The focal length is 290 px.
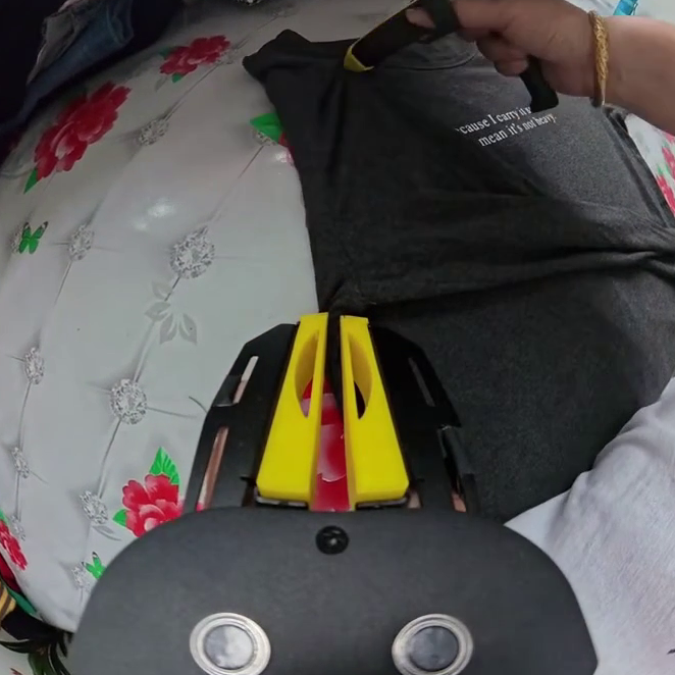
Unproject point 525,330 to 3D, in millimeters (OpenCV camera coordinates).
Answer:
(202, -4, 269)

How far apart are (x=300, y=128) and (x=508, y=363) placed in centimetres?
33.9

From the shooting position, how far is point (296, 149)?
0.27m

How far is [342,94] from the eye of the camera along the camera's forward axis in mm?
265

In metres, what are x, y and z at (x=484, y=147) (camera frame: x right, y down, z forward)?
(0.182, -0.230, 0.276)

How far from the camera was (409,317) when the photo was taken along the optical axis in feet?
0.87

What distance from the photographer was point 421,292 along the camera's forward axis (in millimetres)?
263

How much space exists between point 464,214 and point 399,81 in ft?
0.70

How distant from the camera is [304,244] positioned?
270 mm

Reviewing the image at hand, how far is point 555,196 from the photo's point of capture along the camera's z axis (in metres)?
0.27

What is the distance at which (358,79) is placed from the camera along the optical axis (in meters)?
0.27

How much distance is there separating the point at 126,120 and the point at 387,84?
1.226 ft

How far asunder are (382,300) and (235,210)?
178 mm

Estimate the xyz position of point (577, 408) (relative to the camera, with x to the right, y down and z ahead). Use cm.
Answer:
(28.4, 9.0, 26.4)

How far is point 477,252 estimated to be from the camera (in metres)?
0.27

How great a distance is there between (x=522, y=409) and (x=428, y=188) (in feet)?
0.84

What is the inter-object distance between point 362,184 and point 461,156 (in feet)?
0.41

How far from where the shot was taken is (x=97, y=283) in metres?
0.26
